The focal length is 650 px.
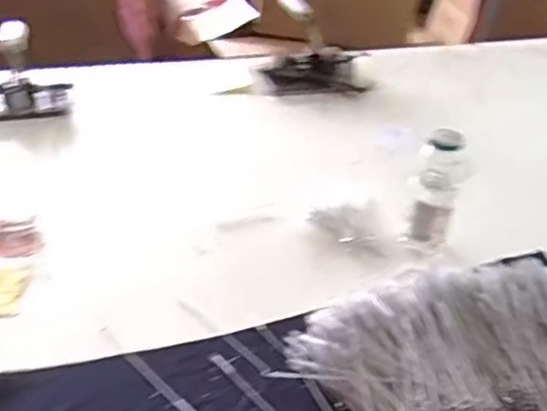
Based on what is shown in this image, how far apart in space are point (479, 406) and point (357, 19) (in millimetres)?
1830

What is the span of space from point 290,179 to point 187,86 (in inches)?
13.54

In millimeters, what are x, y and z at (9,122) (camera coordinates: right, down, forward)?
(-401, -121, 1069)

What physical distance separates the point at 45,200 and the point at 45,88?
10.84 inches

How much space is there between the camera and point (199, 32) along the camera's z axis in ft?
6.738

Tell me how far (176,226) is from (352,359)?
30.7 cm

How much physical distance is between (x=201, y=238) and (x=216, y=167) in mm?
156

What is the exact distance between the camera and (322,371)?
2.155ft

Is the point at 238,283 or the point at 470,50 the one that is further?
the point at 470,50

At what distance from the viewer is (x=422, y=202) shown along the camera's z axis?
79.6cm

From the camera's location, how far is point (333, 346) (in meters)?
0.672

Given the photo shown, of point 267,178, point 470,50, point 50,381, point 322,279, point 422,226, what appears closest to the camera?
point 50,381

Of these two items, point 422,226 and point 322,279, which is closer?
point 322,279

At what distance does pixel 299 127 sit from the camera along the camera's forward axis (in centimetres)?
106.4

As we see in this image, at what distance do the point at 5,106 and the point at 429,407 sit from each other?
796mm

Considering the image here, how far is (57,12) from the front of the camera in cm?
203.8

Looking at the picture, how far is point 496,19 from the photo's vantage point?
219.1cm

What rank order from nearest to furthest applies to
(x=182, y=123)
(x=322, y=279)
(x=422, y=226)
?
(x=322, y=279)
(x=422, y=226)
(x=182, y=123)

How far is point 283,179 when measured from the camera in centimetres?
93.5

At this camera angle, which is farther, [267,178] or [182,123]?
[182,123]

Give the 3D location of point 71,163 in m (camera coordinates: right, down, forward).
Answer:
(-0.277, -0.054, 0.955)

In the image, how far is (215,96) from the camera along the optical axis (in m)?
1.159

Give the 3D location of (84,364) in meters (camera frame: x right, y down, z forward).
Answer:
(-0.188, 0.162, 0.664)
